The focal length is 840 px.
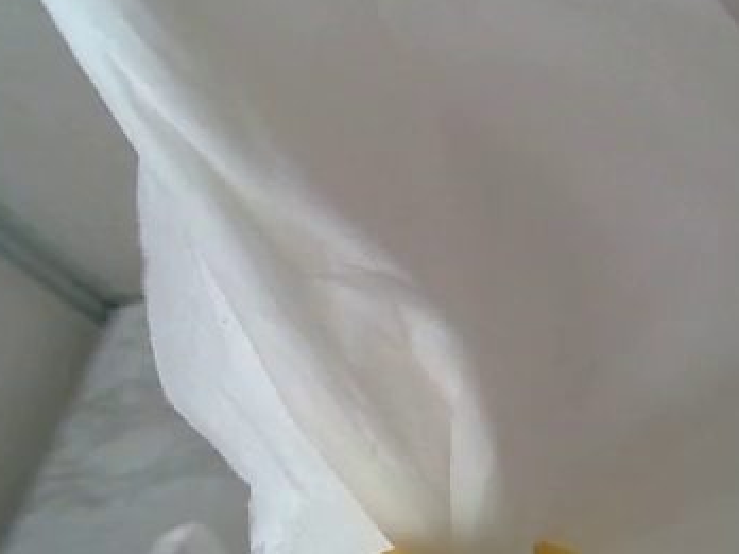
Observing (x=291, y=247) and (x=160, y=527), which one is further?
(x=160, y=527)

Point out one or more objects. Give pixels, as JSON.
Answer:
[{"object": "napkin", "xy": [502, 232]}]

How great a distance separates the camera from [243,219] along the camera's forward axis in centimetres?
8.5

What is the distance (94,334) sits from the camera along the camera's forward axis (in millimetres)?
1085

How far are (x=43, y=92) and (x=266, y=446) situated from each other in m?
0.750

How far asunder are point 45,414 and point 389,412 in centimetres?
101.3

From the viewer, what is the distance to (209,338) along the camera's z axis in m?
0.134

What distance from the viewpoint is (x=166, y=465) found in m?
0.820

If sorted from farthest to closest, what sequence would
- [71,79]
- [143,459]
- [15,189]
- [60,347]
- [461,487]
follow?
[60,347] > [15,189] > [143,459] > [71,79] > [461,487]

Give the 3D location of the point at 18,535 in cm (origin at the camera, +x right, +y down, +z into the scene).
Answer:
(-34.5, 25.7, 88.4)

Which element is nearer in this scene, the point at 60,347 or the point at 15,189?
the point at 15,189

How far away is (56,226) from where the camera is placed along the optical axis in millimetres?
985

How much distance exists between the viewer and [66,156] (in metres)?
0.868

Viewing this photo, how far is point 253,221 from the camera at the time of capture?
3.36 inches

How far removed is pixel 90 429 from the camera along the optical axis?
0.926m

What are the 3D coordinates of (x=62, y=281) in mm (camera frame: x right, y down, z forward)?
(-358, 4, 1043)

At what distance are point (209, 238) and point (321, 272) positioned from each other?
1.1 cm

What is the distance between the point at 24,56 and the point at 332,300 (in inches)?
29.95
